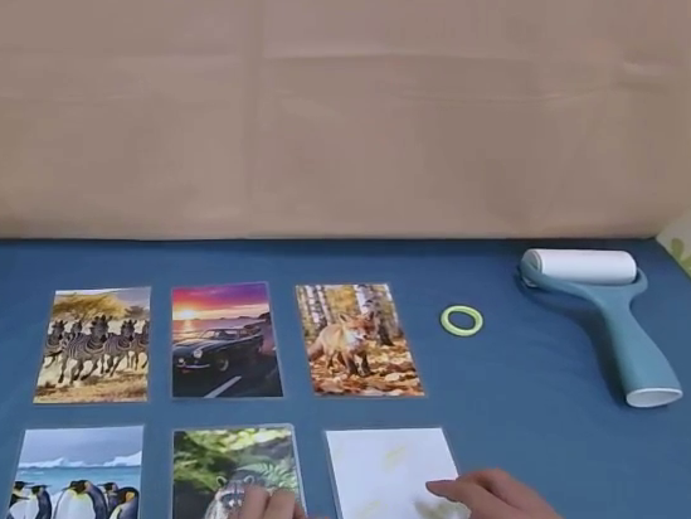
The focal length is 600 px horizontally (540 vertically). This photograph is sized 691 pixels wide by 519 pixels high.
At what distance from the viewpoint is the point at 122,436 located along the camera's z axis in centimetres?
49.8

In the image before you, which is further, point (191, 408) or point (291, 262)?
point (291, 262)

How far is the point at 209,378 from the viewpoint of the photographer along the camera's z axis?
560 mm

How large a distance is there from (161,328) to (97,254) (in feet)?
0.46

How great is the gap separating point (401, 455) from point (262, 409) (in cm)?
12.6

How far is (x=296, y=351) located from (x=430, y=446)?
15.3 cm

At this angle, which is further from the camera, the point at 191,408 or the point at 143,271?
the point at 143,271

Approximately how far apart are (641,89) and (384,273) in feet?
1.01

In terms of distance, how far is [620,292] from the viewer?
69.2 cm

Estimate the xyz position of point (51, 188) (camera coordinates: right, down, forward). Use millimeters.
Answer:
(-301, -82, 571)

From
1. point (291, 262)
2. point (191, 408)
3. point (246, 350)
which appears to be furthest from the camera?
point (291, 262)

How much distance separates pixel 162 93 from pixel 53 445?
35.9cm

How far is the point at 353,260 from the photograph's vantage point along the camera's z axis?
72.9cm

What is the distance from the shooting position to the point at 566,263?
71.5 centimetres

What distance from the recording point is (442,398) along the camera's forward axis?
59.8cm

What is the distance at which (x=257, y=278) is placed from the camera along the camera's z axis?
0.68 meters

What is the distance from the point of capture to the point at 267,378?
0.58 metres

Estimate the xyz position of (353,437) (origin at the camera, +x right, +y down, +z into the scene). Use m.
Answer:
(0.006, 0.174, 0.544)

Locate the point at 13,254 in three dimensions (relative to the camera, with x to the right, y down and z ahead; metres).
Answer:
(-0.376, -0.006, 0.624)

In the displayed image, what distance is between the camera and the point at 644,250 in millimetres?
829

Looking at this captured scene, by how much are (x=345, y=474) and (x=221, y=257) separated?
0.30m

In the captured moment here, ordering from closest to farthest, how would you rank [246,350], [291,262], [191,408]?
[191,408], [246,350], [291,262]
